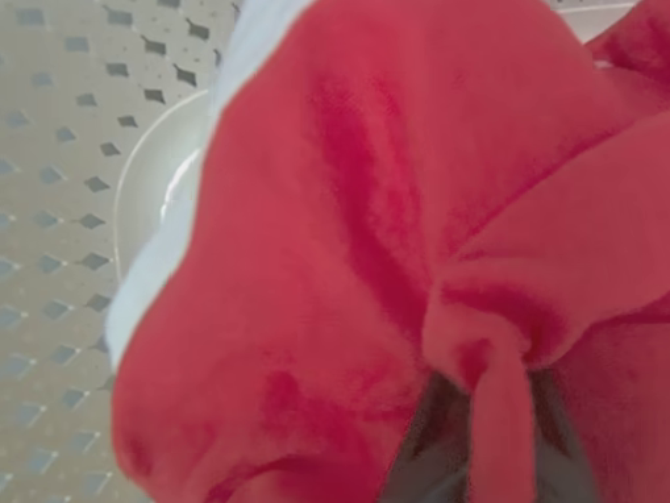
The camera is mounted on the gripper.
1. Any idea how far point (x=70, y=191) is from point (x=158, y=112) (inches)?
That's roughly 1.4 inches.
2. By what amount is point (x=142, y=163) deeper than point (x=9, y=100) (inches)?
Point (x=142, y=163) is 1.6 inches farther back.
3. Tell me how far into the scene point (x=96, y=249) sits, measured from the camera. Measure in inches.
7.9 inches from the camera.
4. Order point (x=158, y=112) and point (x=55, y=75) by distance to the camera: which is closest?
Point (x=55, y=75), by the look of it.
5. Work out how far point (x=9, y=100) is from point (x=55, y=75). Measure in inches.
It's about 0.5 inches.
6. Point (x=142, y=163) is how far from point (x=96, y=249) (inches)?
Straight line: 1.1 inches.
7. Give me the depth of point (x=140, y=161). Measure in inches.
8.2 inches or so.
8. For this image, determine the depth of point (x=70, y=191). Measure in inches.
Around 7.5 inches.
